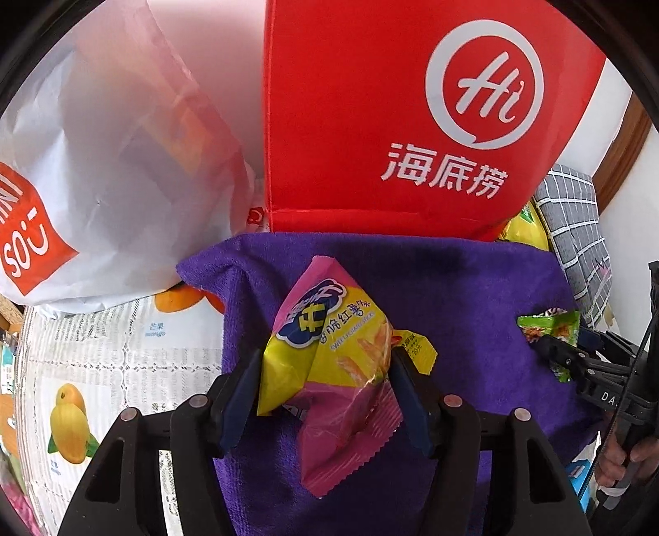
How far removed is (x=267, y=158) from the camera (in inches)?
4.54

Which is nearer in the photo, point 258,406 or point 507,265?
point 258,406

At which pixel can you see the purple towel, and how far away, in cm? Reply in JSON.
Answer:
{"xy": [453, 289], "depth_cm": 19.3}

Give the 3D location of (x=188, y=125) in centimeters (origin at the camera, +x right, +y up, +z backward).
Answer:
(-7.2, 8.4, -9.8)

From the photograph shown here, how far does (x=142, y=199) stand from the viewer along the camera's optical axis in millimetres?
92

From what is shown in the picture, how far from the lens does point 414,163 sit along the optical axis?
128 mm

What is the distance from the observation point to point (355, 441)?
9.6 centimetres

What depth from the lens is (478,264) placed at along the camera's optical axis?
0.631ft

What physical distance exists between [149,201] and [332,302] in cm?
10.1

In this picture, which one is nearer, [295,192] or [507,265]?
[295,192]

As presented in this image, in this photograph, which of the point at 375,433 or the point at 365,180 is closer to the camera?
the point at 375,433

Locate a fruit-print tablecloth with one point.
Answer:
(103, 371)

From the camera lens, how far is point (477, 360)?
0.538 ft

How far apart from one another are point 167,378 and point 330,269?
0.123m

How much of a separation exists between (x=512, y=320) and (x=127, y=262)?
29.7 cm

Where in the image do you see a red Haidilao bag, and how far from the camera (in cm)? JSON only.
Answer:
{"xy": [391, 116], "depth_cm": 10.0}

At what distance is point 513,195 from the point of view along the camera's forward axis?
153mm

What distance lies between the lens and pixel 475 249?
0.183m

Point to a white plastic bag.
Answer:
[103, 165]

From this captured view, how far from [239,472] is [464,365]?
0.533 ft

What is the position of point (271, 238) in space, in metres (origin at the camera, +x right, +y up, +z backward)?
(-0.033, 0.029, -0.151)
